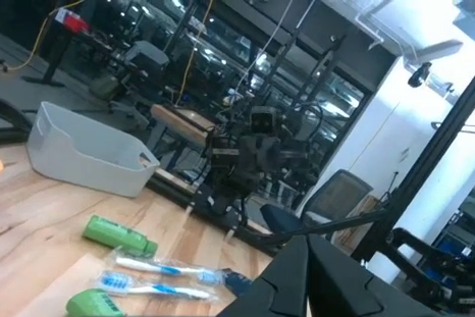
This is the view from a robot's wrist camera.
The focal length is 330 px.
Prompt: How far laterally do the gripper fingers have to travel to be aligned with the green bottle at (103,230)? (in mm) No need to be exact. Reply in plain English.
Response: Roughly 245 millimeters to the left for the green bottle at (103,230).

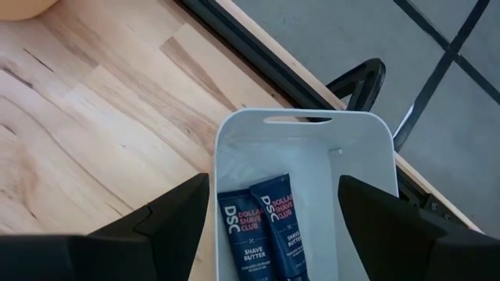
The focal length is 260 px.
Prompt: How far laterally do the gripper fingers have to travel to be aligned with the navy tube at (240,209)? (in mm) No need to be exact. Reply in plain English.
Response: Roughly 20 millimeters to the left for the navy tube at (240,209).

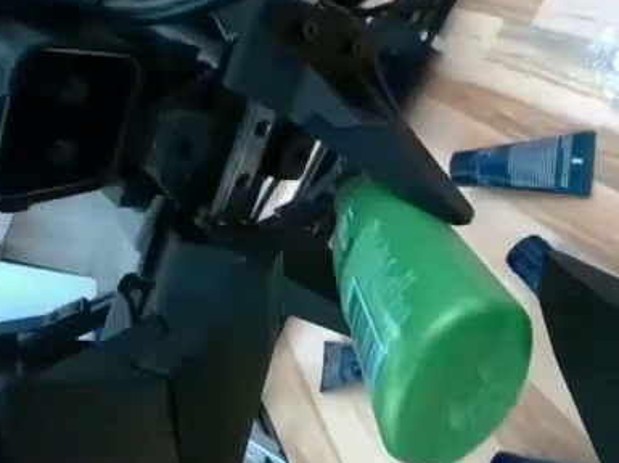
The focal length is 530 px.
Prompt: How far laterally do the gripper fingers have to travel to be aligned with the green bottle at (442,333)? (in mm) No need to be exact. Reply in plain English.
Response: Roughly 4 millimeters to the right for the green bottle at (442,333).

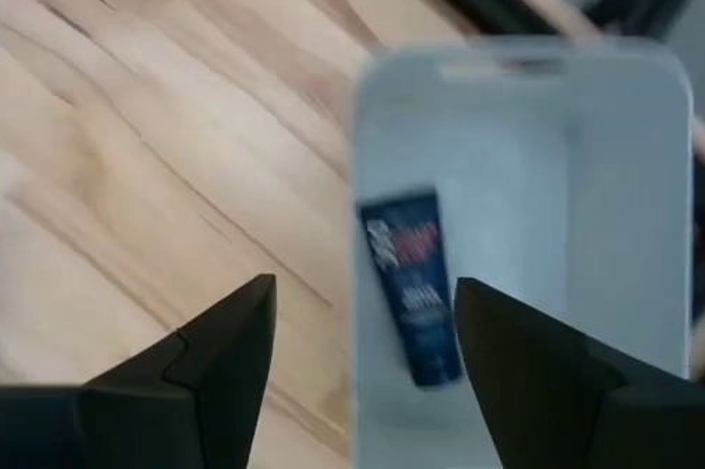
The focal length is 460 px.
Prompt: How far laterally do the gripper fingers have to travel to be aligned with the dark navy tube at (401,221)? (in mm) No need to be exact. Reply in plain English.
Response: Roughly 33 millimeters to the right for the dark navy tube at (401,221).

